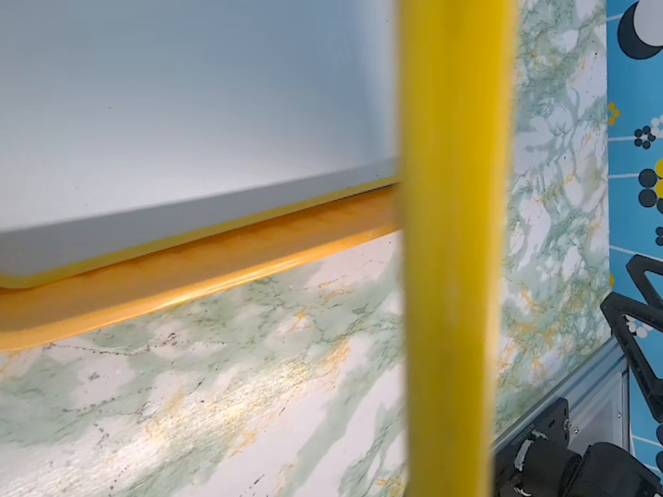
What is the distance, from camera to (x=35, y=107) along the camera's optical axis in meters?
0.25

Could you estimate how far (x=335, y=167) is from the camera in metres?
0.34

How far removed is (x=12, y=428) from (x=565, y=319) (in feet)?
1.90

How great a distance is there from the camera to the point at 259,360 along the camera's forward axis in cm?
35.4

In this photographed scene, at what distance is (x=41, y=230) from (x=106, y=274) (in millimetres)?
32

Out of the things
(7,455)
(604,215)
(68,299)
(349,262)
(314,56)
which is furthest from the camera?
(604,215)

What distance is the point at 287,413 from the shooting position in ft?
1.22

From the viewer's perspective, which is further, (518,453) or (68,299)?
(518,453)

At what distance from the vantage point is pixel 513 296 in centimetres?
53.0

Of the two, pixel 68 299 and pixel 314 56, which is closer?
pixel 68 299

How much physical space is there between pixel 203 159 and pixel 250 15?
0.286 feet

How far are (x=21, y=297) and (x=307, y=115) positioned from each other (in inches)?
7.11

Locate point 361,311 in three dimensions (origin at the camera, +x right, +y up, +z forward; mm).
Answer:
(30, -49, 403)

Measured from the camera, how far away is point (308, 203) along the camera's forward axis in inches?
13.11

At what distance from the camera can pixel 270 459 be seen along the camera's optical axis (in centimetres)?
36.7

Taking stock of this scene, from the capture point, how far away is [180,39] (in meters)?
0.28

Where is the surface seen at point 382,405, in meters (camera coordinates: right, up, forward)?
(0.050, -0.130, 0.426)
